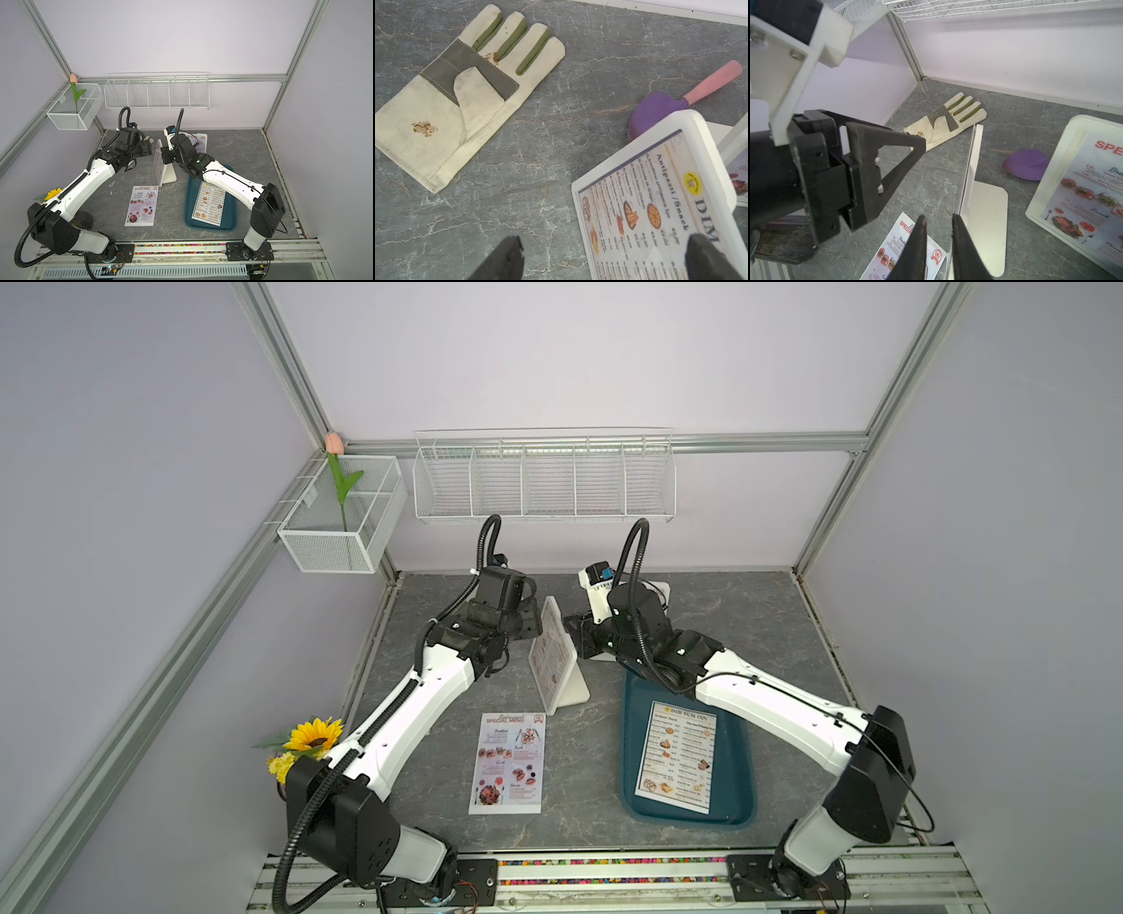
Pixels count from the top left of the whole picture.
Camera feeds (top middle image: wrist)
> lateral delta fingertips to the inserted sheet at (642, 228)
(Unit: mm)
Right: 36 millimetres
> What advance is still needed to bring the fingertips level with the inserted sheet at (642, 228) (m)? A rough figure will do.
0.08 metres
